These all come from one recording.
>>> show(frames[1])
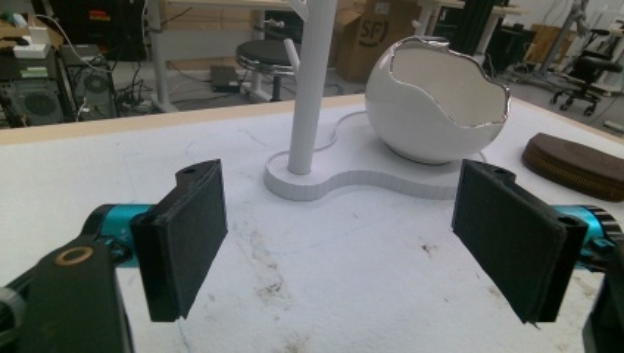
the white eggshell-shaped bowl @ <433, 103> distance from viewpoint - 0.261 meters
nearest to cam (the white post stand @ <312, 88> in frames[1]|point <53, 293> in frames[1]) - point <53, 293> in frames[1]
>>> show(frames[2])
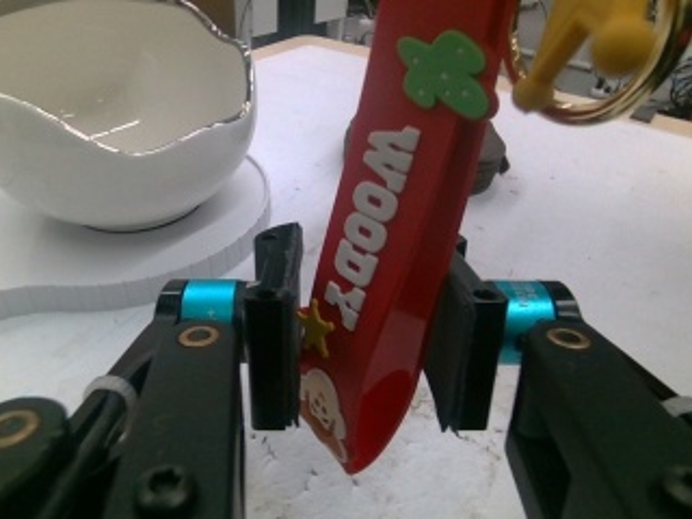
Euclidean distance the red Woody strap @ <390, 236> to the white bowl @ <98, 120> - 0.236 meters
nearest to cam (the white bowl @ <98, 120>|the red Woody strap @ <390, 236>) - the red Woody strap
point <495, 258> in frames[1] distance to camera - 0.086 meters
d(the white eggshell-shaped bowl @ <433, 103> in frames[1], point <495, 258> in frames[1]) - 0.199 meters
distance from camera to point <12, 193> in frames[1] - 0.226 meters
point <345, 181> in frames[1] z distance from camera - 0.291 meters
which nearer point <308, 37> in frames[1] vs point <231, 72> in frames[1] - point <308, 37> in frames[1]
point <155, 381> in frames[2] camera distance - 0.061 meters
